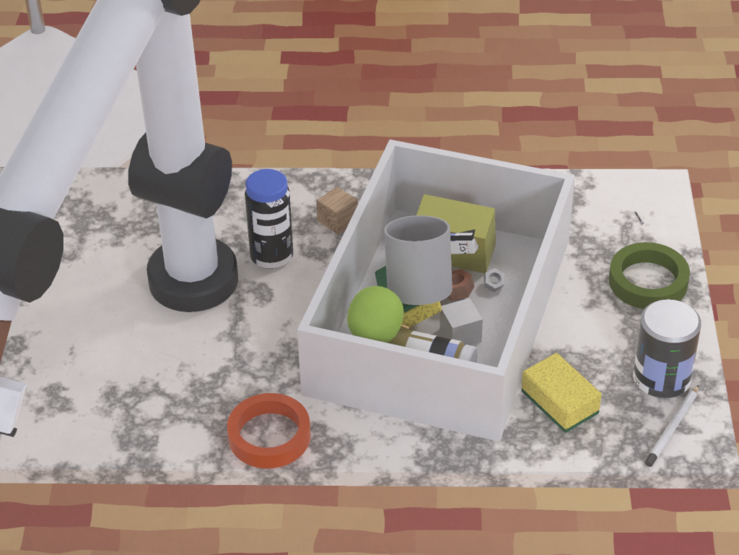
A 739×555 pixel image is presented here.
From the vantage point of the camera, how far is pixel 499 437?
205.9cm

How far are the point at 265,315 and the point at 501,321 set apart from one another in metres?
0.314

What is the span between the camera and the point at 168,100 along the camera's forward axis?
2.008 m

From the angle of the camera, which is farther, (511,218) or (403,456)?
(511,218)

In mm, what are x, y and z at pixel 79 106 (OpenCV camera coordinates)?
(-313, -184, 1803)

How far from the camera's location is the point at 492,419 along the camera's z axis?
80.33 inches

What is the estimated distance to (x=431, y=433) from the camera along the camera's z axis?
2.075m

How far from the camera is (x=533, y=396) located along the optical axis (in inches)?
82.68

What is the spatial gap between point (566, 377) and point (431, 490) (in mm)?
896

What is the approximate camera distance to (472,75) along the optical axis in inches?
149.24

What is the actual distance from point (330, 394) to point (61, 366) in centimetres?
35.6

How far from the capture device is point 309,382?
2.101 meters

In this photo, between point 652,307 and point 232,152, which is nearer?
point 652,307

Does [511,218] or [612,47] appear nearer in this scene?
[511,218]

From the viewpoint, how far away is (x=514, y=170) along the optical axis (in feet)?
7.388

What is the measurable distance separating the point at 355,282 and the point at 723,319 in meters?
1.222

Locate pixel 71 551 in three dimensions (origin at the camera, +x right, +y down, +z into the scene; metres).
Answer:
(-0.508, 0.468, 2.853)
